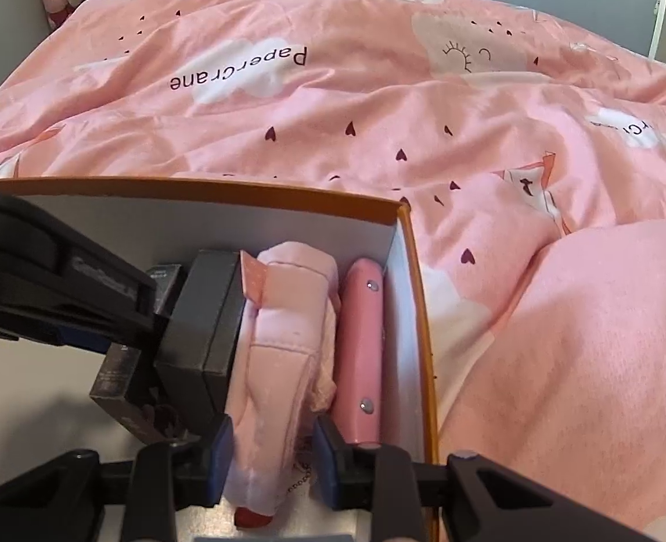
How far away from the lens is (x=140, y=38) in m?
0.690

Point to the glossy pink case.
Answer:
[359,349]

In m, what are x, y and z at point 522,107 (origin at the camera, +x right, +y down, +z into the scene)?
(0.245, -0.210, 0.487)

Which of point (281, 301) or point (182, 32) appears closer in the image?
point (281, 301)

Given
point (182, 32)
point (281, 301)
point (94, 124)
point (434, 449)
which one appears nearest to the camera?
point (434, 449)

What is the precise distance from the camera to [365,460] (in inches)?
3.71

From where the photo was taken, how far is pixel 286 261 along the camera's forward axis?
20.3cm

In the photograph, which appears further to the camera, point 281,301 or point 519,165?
point 519,165

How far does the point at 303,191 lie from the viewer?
200mm

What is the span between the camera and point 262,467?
0.156 meters

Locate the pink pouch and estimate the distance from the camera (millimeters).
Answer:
(281, 349), 178 millimeters

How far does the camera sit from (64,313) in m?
0.125

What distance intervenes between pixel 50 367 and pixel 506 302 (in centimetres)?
30.8

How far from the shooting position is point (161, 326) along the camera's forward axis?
0.187m

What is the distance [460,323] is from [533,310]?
0.153 feet

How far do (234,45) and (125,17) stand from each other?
0.455 meters

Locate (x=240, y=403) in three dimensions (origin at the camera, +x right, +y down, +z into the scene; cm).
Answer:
(-3.8, 5.4, 16.9)

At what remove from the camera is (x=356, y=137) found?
39.8 centimetres

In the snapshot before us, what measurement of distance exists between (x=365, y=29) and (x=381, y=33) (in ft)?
0.078
